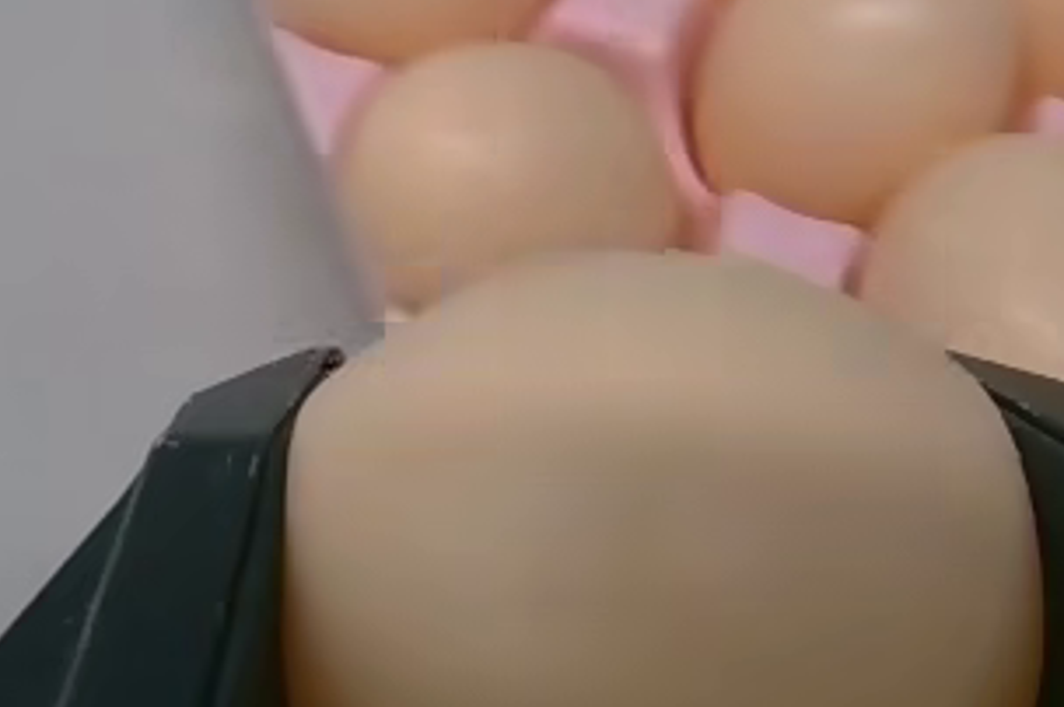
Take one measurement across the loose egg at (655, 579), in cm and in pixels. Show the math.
Physical size: about 4.2 cm
Edges: (288, 579), (1037, 579)
Size in pixels = 1037 - 288 = 749 px
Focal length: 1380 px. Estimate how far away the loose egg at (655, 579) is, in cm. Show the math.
Depth = focal length * physical size / size in pixels = 1380 * 4.2 / 749 = 7.7 cm
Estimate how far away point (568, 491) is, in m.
0.07
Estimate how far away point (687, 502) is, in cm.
7.3
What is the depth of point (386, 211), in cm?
17.2
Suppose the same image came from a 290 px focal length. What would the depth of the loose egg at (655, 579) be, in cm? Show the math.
Depth = focal length * physical size / size in pixels = 290 * 4.2 / 749 = 1.6 cm
